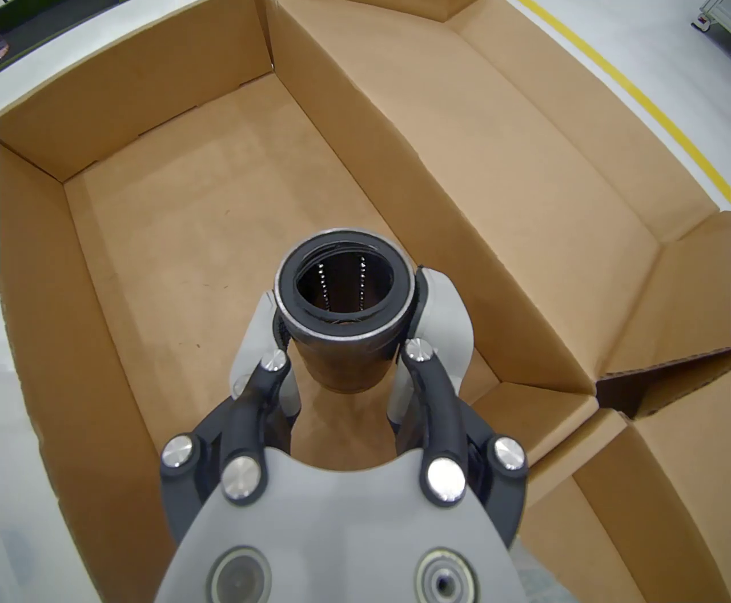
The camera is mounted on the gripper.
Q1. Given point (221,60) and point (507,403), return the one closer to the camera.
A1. point (507,403)

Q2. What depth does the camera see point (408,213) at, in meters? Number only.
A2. 0.164

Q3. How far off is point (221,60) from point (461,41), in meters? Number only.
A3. 0.230

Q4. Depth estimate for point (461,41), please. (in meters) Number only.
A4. 0.258

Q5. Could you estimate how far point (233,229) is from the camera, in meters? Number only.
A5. 0.196

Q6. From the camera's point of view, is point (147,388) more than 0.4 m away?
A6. Nope

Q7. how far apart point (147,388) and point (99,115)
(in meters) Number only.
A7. 0.202

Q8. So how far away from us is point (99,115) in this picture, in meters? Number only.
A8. 0.187

